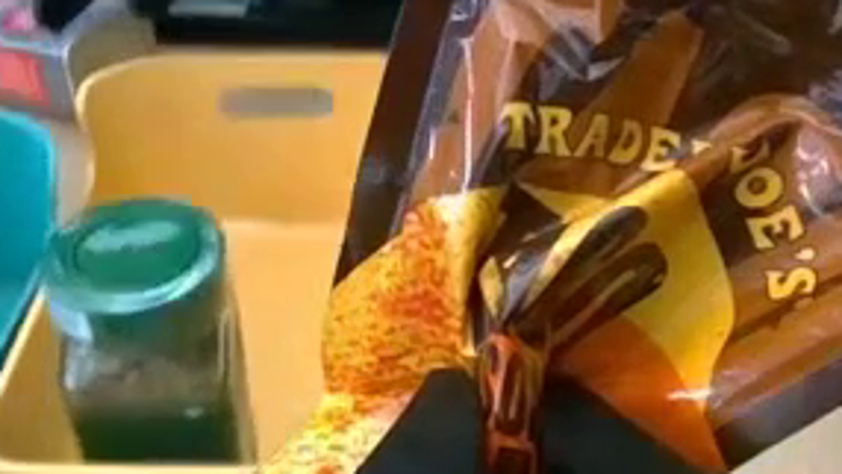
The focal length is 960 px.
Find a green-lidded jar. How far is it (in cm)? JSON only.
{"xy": [133, 281], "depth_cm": 22.7}
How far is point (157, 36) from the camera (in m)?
0.550
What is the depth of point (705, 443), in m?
0.101
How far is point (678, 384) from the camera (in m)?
0.102
